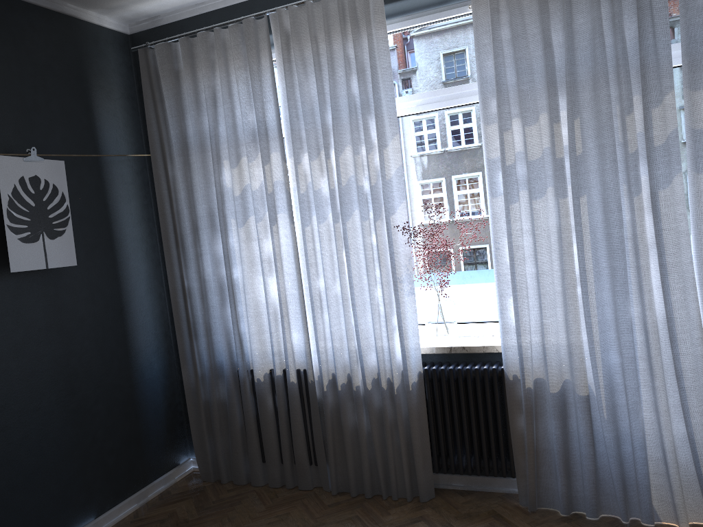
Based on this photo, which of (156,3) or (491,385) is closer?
(491,385)

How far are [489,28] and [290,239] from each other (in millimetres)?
1543

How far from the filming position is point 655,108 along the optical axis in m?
2.67

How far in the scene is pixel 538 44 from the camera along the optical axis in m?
2.87

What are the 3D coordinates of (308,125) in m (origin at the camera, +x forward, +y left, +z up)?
(3.33, 0.23, 0.81)

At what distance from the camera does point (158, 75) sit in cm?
375

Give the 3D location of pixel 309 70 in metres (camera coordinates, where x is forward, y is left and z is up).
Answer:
(3.33, 0.23, 1.11)

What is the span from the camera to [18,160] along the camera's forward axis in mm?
3034

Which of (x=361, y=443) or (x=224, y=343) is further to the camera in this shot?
(x=224, y=343)

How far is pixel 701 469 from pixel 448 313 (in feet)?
4.55

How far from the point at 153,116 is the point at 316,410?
6.70 ft

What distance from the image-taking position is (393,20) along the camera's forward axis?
3.48m

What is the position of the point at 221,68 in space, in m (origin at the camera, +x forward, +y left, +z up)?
(3.52, 0.75, 1.18)

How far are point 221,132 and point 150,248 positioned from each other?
951 mm

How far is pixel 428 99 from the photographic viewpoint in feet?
11.4

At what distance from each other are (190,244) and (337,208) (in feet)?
3.38

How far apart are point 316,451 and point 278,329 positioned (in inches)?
30.1

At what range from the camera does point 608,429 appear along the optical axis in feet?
9.52

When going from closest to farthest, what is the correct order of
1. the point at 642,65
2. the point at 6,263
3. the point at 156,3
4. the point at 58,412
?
the point at 642,65 < the point at 6,263 < the point at 58,412 < the point at 156,3

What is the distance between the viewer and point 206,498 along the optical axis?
3725mm

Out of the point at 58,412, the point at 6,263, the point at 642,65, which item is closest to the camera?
the point at 642,65

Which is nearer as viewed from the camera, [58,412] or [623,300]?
[623,300]

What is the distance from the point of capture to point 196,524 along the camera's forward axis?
340 centimetres
